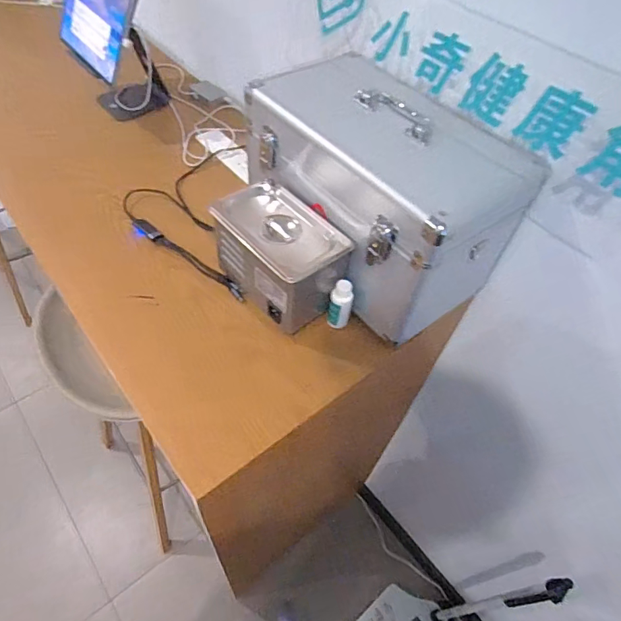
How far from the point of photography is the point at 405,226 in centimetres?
48.4

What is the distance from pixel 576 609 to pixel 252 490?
34.73 inches

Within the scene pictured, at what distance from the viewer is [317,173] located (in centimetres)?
56.0

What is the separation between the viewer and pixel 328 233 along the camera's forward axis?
22.33 inches

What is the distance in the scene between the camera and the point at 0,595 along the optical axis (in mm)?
1325

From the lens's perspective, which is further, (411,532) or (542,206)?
(411,532)

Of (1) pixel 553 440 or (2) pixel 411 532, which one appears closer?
(1) pixel 553 440

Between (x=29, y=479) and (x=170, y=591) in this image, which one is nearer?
(x=170, y=591)

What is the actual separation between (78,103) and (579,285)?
39.13 inches

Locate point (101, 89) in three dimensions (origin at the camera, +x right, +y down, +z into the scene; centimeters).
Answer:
(-45.3, -47.9, 97.3)

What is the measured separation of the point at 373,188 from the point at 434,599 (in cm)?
135.8

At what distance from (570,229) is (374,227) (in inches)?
9.99

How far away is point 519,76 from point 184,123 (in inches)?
25.38

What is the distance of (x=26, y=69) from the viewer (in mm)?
1039

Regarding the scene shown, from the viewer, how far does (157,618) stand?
1249 mm

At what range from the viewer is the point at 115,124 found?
90.7cm

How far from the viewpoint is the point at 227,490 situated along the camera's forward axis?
1388 millimetres

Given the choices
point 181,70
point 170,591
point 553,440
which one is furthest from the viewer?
point 170,591

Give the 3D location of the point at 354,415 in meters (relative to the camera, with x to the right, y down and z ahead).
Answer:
(0.142, 0.338, 1.428)

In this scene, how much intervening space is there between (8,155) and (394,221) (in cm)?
74.6

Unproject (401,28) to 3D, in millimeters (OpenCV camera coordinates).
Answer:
(117, -366, 592)

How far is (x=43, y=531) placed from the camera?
141.6 centimetres

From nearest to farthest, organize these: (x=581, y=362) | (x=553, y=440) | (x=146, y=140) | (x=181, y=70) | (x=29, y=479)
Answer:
(x=581, y=362), (x=553, y=440), (x=146, y=140), (x=181, y=70), (x=29, y=479)
